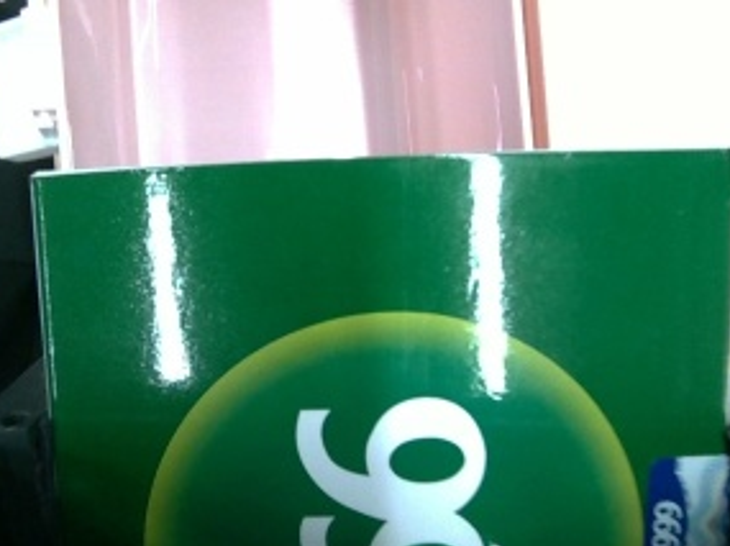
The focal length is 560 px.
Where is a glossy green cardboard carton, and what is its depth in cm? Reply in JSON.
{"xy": [388, 352], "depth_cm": 6.6}
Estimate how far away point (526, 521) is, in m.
0.07
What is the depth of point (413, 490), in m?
0.07
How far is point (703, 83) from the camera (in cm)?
25.9
